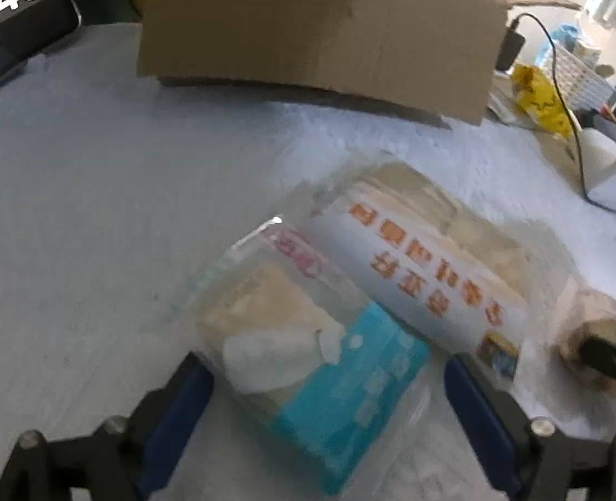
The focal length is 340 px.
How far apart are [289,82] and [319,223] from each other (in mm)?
112

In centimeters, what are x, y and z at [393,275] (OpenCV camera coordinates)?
(3.5, 1.0, 13.3)

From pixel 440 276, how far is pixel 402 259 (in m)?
0.019

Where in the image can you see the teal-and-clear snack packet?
(323, 370)

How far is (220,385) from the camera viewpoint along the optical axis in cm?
12.0

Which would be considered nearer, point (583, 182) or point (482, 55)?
point (482, 55)

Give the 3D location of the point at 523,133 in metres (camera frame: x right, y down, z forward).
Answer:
(0.249, -0.141, 0.320)

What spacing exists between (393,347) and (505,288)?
0.075 meters

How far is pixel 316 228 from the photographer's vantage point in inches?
5.69

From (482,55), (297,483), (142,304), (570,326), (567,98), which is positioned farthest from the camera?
(567,98)

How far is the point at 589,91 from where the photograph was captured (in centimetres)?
31.6

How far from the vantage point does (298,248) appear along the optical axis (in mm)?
128

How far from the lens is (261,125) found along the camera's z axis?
214mm

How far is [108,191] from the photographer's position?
15.9 cm

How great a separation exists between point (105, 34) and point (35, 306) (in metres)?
0.313

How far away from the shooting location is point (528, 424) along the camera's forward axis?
0.066 m

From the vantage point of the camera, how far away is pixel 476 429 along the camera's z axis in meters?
0.079

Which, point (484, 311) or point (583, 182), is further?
point (583, 182)
